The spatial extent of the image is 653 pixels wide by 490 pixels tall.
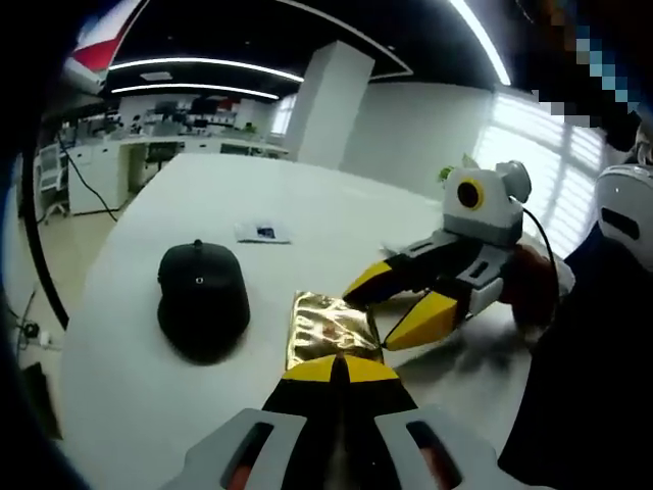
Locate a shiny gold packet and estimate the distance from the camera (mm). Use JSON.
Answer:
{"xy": [329, 329], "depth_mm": 141}

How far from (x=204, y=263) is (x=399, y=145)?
347.8 centimetres

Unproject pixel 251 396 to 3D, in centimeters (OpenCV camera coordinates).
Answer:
(-4.3, 7.0, 8.7)

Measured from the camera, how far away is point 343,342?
134 millimetres

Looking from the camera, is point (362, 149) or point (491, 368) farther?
point (362, 149)

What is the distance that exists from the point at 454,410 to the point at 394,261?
13.3 cm

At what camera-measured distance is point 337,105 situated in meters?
2.452

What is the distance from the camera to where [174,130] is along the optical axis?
3.018 meters

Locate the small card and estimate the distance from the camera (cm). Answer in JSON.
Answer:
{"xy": [263, 232], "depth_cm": 24.8}

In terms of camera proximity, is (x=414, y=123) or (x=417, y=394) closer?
(x=417, y=394)

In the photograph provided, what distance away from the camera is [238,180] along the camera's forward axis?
0.445 m

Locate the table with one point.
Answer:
(153, 408)

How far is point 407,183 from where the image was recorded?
2.914 m

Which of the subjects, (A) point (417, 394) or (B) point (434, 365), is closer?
(A) point (417, 394)

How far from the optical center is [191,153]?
695 millimetres

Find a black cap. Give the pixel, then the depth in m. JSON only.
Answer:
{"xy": [203, 299], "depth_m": 0.097}

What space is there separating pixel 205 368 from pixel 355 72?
3.459m

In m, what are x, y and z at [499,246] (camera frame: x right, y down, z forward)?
(0.143, -0.010, 0.151)

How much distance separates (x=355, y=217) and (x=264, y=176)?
0.307 m

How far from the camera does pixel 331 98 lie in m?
2.349

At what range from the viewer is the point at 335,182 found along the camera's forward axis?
76.6 centimetres
